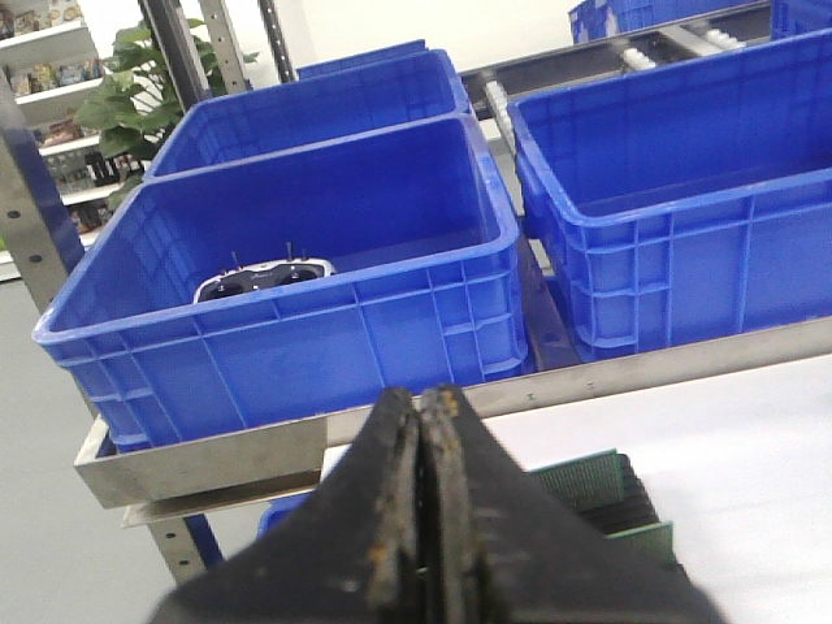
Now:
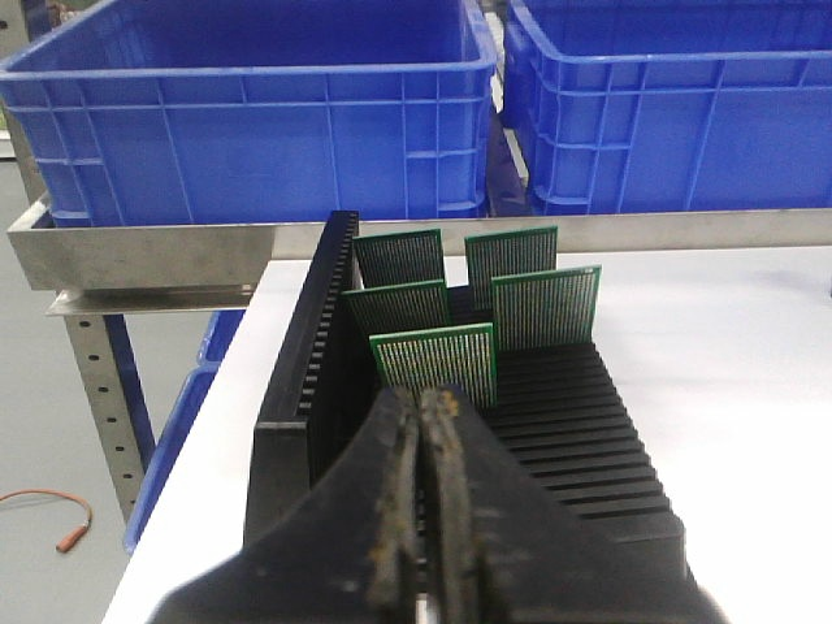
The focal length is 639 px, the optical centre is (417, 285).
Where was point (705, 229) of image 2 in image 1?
[763, 345]
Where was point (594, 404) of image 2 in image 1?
out of view
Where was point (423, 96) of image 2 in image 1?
[450, 281]
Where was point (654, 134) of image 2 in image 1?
[692, 268]
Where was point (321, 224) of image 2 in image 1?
[370, 406]
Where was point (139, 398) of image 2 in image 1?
[220, 558]
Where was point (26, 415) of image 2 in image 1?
[113, 544]
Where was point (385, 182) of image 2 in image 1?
[426, 358]
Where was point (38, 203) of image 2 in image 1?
[97, 423]
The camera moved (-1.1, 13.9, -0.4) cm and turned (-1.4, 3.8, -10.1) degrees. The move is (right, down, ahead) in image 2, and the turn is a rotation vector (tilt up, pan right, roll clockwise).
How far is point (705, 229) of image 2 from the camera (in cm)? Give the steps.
In image 1: (763, 345)
Lens distortion: small
With the camera's turn undone = (763, 345) rotated by (1.4, -3.8, 10.1) degrees = (696, 382)
Parallax in y = 382 - 229 = 153 px
Pixels from centre = 382 - 285 = 97 px
Depth = (focal length × move down - pixels from centre × move ahead) / parallax = (639 × 13.9 - 97 × (-0.4)) / 153 = (8882.1 - (-38.8)) / 153 = 8920.9 / 153 = 58.3 cm
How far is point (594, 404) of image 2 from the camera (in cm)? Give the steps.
In image 1: out of view, so can't triangulate
Depth by eye ≈ 35.0 cm
